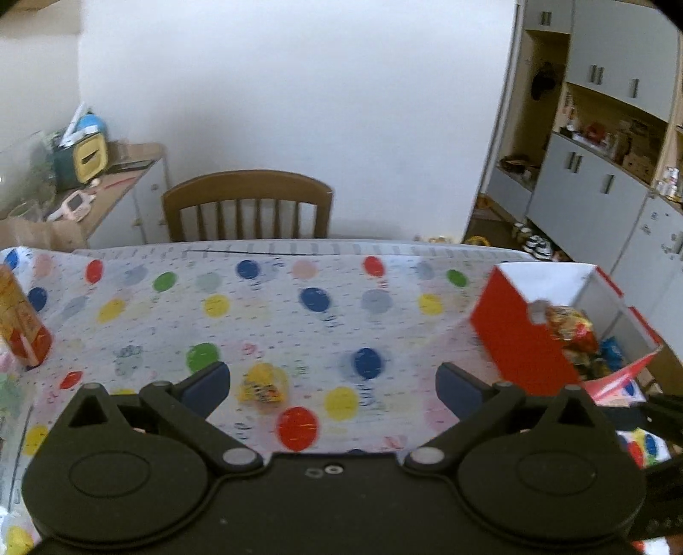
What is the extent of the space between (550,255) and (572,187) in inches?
22.85

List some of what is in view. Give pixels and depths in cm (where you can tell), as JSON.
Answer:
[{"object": "balloon-print tablecloth", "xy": [299, 299], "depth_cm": 45.9}, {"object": "small yellow snack packet", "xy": [261, 387], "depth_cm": 31.2}, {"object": "wooden chair", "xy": [247, 185], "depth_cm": 76.4}, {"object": "cluttered side table", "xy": [114, 191], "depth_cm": 66.4}, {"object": "orange drink bottle", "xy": [19, 325]}]

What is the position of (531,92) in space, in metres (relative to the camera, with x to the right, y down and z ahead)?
(1.836, -1.854, 2.123)

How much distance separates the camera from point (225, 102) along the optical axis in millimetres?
889

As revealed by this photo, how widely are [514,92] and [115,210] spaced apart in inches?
121.74

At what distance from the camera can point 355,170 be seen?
3.743ft

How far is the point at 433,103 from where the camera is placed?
993 mm

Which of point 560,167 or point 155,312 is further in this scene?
point 560,167

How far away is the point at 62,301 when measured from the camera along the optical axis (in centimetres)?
38.8

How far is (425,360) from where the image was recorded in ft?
1.283

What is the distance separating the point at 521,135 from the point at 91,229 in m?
3.287

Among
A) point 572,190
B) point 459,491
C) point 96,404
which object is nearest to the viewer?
point 459,491

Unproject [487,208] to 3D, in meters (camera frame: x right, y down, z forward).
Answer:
(1.459, -0.786, 2.742)

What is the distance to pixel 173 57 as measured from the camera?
737 mm

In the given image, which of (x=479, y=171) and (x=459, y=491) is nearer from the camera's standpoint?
(x=459, y=491)

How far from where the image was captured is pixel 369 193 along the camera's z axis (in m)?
1.213

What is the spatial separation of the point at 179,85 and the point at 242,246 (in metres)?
0.762

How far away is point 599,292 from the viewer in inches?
17.14
